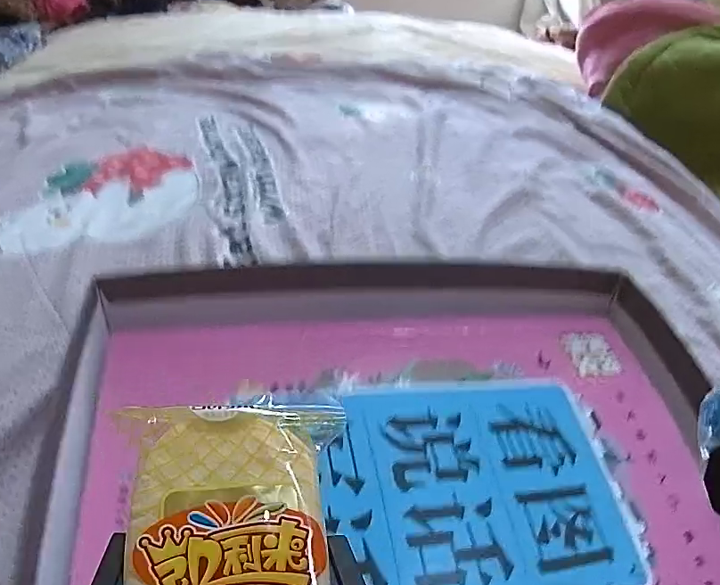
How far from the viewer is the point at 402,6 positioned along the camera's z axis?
2467 millimetres

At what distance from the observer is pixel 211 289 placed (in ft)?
0.87

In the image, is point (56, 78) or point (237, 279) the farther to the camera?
point (56, 78)

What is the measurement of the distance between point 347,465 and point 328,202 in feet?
0.72

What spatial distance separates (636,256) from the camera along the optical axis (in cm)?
39.2

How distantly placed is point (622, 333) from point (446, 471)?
159 mm

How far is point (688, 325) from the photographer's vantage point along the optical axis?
33.3cm

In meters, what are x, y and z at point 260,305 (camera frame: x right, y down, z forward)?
(-0.049, 0.006, 0.271)

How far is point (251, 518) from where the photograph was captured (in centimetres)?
9.4

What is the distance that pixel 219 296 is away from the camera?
0.27 m

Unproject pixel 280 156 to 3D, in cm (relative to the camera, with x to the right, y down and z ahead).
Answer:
(-6.0, -11.2, 43.8)

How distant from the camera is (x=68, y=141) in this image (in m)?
0.46

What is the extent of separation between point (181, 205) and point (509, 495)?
0.28 m

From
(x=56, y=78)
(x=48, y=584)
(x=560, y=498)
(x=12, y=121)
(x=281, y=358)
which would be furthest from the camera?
(x=56, y=78)

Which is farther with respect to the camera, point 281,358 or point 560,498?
point 281,358

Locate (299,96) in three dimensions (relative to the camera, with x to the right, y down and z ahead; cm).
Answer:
(-5.6, -21.6, 57.6)

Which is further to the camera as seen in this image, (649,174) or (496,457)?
(649,174)

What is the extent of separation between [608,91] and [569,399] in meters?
0.58

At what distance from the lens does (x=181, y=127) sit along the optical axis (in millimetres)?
483

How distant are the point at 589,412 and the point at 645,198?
324 millimetres

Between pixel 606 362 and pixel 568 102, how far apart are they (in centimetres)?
49.7

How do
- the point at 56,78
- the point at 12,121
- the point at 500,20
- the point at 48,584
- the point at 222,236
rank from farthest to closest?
1. the point at 500,20
2. the point at 56,78
3. the point at 12,121
4. the point at 222,236
5. the point at 48,584

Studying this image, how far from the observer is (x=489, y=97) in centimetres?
64.8
